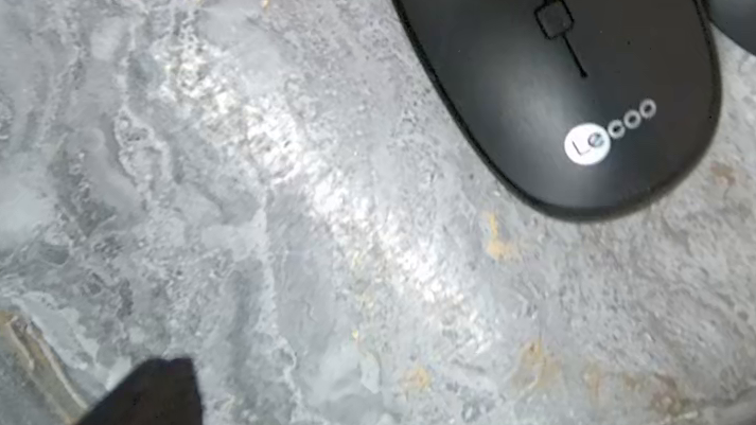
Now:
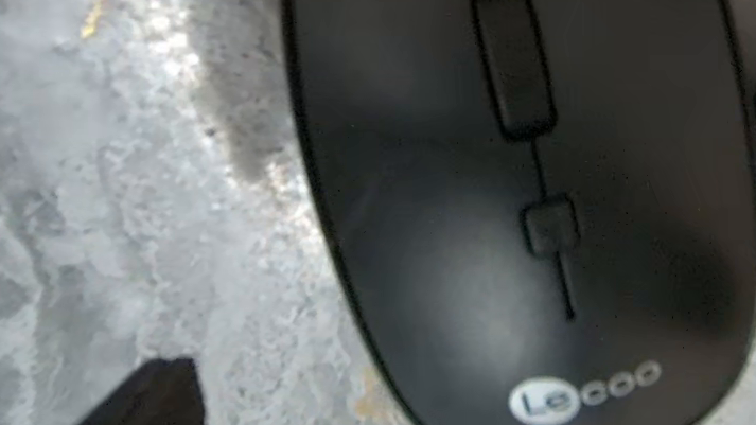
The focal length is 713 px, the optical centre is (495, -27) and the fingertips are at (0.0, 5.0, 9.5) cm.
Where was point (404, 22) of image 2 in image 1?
out of view
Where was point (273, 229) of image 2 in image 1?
[401, 116]
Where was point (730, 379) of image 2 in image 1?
[713, 108]
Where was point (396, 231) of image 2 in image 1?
[466, 52]
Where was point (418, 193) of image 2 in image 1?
[472, 27]
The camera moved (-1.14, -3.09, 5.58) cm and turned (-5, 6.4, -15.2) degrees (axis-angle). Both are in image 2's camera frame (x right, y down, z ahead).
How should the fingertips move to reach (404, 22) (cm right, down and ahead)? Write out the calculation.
In image 1: out of view, so can't triangulate
Depth ≈ 8.2 cm
Right of the camera = (x - centre x) * depth / focal length = (404 - 495) * 8.2 / 713 = -1.0 cm
Down from the camera = (y - centre y) * depth / focal length = (22 - (-27)) * 8.2 / 713 = 0.6 cm
Offset = (right, down, depth) - fingertips = (-1.0, 0.6, 8.2) - (0.0, 5.0, 9.5) = (-1.0, -4.4, -1.3) cm
Between the fingers? no
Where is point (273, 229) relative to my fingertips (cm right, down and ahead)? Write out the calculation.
In image 1: (401, 116)
Lens distortion: small
With the camera's turn undone = (401, 116) rotated by (5, -6.4, 15.2) degrees = (294, 15)
Parallax in y = 15 - 229 = -214 px
Pixels from centre = 15 - (-27) = 42 px
Depth = (focal length * move down - pixels from centre * move ahead) / parallax = (713 * (-3.09) - 42 * 5.58) / (-214) = (-2203.17 - 234.36) / (-214) = -2437.53 / (-214) = 11.4 cm
Right of the camera ≈ -3.5 cm
Down from the camera ≈ 3.8 cm
Offset = (right, down, depth) - fingertips = (-3.5, 3.8, 11.4) - (0.0, 5.0, 9.5) = (-3.5, -1.2, 1.9) cm
Between the fingers? no
